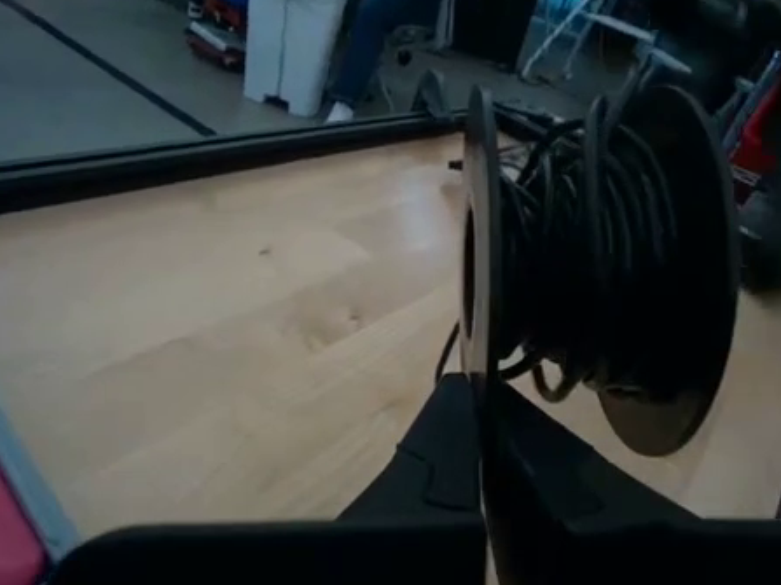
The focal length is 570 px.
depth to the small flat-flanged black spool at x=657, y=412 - 109mm
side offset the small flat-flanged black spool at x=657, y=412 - right by 34mm
